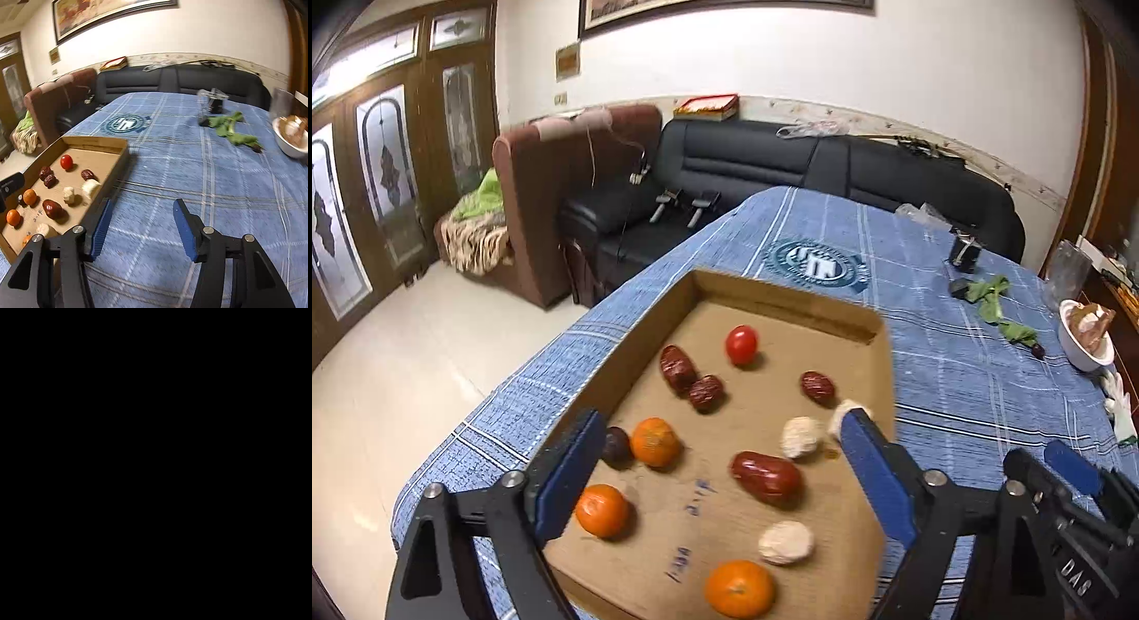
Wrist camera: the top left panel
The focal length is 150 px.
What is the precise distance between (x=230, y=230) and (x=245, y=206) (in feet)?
0.167

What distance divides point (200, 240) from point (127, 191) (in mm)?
180

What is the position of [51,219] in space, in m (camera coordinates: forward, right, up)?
(0.177, -0.166, -0.106)

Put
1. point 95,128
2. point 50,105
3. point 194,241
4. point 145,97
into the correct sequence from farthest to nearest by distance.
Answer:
point 50,105, point 145,97, point 95,128, point 194,241

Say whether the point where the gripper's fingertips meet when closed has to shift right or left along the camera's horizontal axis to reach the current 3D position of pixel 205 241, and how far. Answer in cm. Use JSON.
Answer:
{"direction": "right", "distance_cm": 3.9}

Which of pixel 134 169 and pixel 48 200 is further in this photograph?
pixel 134 169

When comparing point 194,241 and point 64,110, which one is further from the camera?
point 64,110

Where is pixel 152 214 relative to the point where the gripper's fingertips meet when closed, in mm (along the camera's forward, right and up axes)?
(71, 8, -41)

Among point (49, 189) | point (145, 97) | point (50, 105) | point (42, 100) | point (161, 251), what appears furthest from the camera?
point (50, 105)

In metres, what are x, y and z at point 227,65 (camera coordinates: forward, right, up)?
(1.067, 0.717, 0.849)

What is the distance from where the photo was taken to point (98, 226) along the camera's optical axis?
73 mm

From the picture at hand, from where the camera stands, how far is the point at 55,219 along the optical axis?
17.8cm

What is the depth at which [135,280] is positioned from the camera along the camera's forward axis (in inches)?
4.78

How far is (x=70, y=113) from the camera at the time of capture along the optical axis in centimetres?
128.7

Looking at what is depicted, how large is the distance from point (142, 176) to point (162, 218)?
0.089 metres

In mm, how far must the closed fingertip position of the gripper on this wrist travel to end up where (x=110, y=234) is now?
93

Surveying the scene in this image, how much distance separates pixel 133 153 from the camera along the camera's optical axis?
0.311 meters

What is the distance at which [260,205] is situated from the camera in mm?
186

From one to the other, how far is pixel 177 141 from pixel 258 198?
0.211 meters

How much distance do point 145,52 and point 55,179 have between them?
1.613m

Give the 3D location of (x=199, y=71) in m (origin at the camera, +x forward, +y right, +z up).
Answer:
(1.102, 0.413, 0.730)

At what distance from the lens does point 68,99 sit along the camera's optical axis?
132.8 cm

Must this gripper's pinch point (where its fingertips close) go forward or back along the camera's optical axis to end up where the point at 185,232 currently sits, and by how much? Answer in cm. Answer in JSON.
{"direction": "back", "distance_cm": 4.7}

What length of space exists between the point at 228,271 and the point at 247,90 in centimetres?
134.6

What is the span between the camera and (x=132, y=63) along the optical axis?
1.439 meters

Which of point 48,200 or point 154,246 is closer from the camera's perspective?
point 154,246

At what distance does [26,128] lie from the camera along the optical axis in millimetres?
1552
